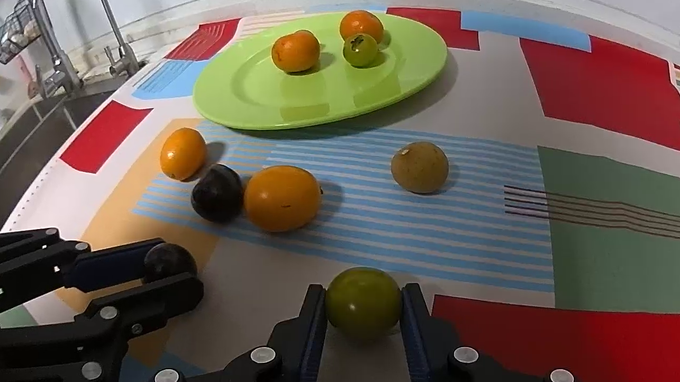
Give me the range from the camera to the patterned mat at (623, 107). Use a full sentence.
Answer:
The patterned mat at (623, 107) appears at a camera distance of 0.210 m.
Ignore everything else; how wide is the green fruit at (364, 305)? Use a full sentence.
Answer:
The real width of the green fruit at (364, 305) is roughly 0.026 m.
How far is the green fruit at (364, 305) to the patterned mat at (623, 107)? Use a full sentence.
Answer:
Measured point to point, the green fruit at (364, 305) and the patterned mat at (623, 107) are 0.280 m apart.
